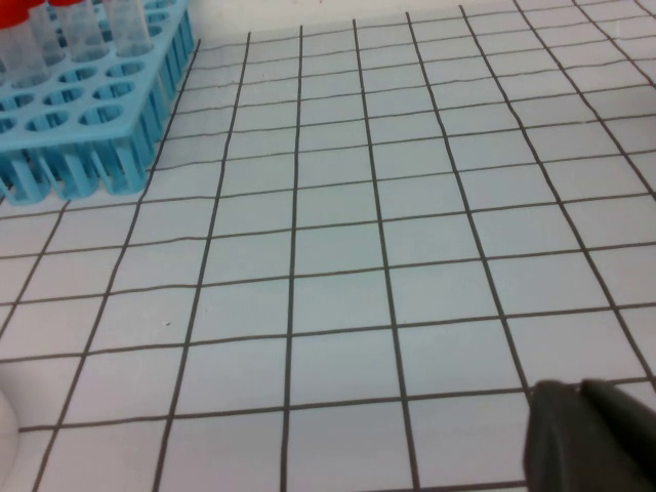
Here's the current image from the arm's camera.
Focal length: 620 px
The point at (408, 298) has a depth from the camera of 11.3 inches.
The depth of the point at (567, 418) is 3.7 inches.
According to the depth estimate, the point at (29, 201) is 15.0 inches from the camera.
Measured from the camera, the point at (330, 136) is 15.8 inches away.
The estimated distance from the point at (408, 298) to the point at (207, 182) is 6.2 inches.
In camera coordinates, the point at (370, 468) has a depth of 9.0 inches.
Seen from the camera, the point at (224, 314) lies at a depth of 11.6 inches.
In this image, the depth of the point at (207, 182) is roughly 14.9 inches.
